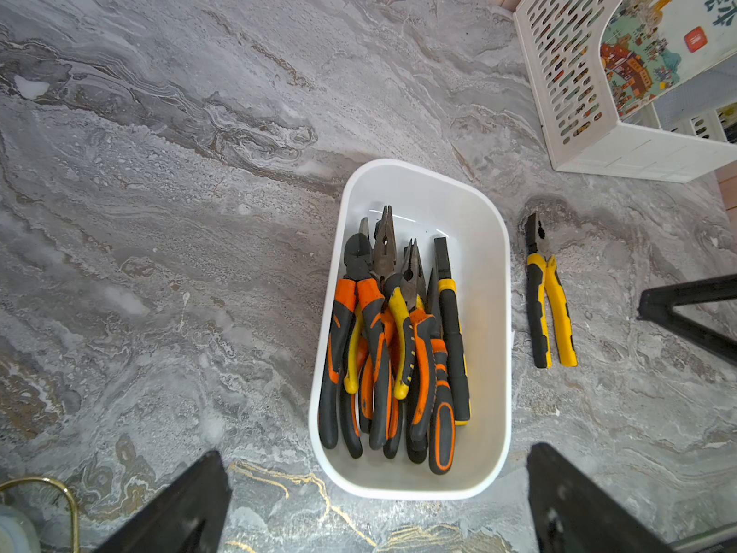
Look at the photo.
Can you tell if the spot at <194, 26> is more than 0.2 m away from the camera?
A) Yes B) No

A) Yes

Out of the spot at <140, 487> and the white storage box at <487, 297>, which one is the farther away?
A) the spot at <140, 487> B) the white storage box at <487, 297>

B) the white storage box at <487, 297>

From the camera's point of view, which is nearer: the spot at <376, 80> or the marble bench at <133, 238>?
A) the marble bench at <133, 238> B) the spot at <376, 80>

A) the marble bench at <133, 238>

i need the depth for the spot at <328, 394>
A) 0.724 m B) 0.401 m C) 0.222 m D) 0.123 m

C) 0.222 m

Determine the distance from the spot at <194, 26> to the marble bench at <133, 238>.
A) 0.117 m B) 0.066 m C) 0.211 m

C) 0.211 m

camera to the spot at <283, 492> longer than camera to the spot at <525, 192>?
A) No B) Yes

A) No

